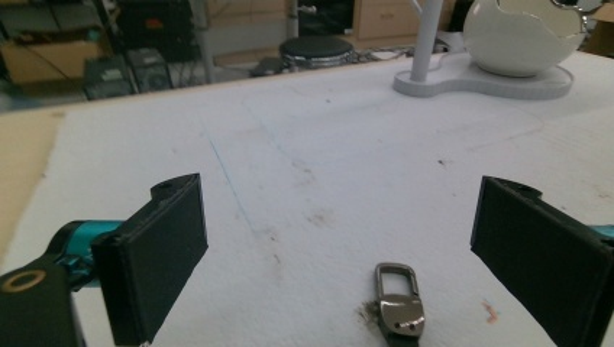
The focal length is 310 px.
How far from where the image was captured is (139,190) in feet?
0.705

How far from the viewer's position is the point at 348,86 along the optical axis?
1.358ft

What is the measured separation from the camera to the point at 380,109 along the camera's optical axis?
0.350 m

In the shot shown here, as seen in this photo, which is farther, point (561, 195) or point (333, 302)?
point (561, 195)

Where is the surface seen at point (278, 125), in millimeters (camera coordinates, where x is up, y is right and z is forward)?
(47, -26, 309)

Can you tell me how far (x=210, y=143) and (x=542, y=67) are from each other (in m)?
0.400

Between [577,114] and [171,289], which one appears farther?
[577,114]

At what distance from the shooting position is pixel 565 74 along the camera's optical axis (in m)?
0.435

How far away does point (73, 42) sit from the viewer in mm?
2024

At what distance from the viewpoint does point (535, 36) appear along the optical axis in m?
0.355

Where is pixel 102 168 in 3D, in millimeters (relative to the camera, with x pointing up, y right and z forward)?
(3, -153, 235)

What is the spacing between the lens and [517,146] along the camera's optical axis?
0.936ft

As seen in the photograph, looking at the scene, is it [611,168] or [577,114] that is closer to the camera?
[611,168]

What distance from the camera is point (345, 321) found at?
0.488 ft

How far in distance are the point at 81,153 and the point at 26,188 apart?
4.4 centimetres

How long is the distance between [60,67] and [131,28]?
546mm

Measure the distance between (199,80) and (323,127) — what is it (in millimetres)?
2073

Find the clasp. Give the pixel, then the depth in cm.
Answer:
(397,301), 15.0 cm
